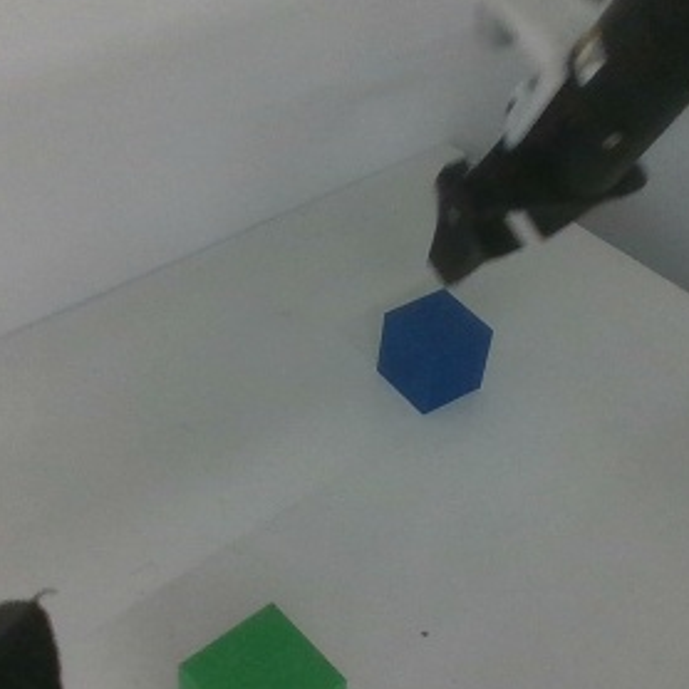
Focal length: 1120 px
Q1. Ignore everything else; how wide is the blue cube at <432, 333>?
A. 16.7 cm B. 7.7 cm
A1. B

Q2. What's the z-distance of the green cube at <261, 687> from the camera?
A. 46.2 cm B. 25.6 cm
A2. A

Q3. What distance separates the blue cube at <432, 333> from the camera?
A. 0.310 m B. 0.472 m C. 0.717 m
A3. C

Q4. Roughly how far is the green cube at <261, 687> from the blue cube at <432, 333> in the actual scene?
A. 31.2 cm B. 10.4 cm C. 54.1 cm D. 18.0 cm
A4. A

